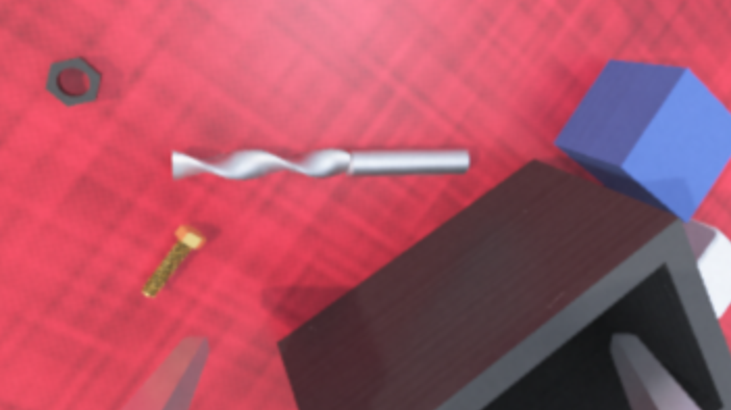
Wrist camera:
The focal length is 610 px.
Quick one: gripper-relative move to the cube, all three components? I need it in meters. 0.064 to the right, 0.036 up, 0.038 forward
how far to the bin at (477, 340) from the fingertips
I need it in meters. 0.017
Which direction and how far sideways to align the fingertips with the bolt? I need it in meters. 0.058 to the left
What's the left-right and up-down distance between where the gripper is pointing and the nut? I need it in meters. 0.075 to the left, 0.055 up
